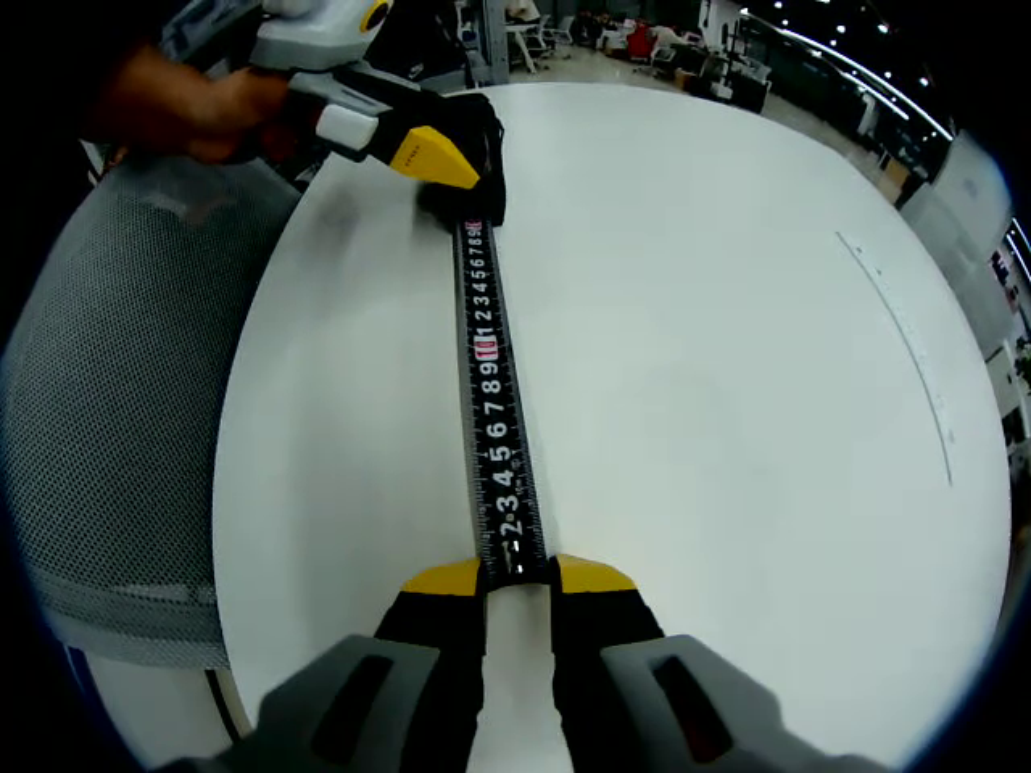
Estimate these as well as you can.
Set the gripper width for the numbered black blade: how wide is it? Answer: Approximately 0.9 inches
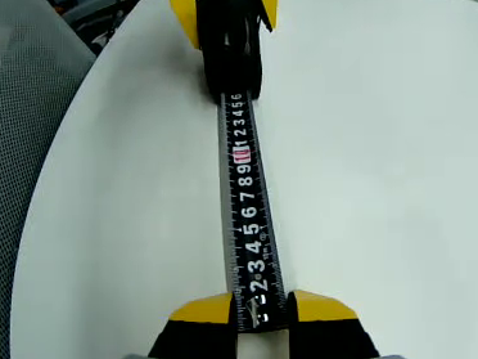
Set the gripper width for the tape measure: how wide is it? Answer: Approximately 0.9 inches
